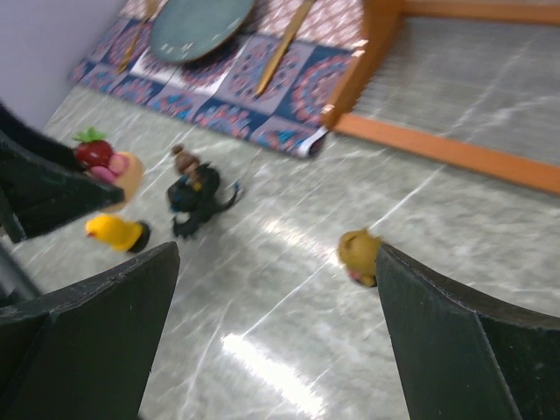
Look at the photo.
range the dark spiky creature at (193, 192) to the point at (367, 389) (centimeters): 26
range the point at (442, 387) to the point at (338, 238) (centimeters): 26
range the point at (501, 136) to the point at (423, 238) (centimeters): 12
range the point at (254, 290) to the point at (430, 192) (centimeters): 20
the dark spiky creature at (193, 192) camera depth (centimeters): 38
the point at (442, 387) camera depth (centimeters): 8
depth to the point at (430, 192) (centimeters): 32
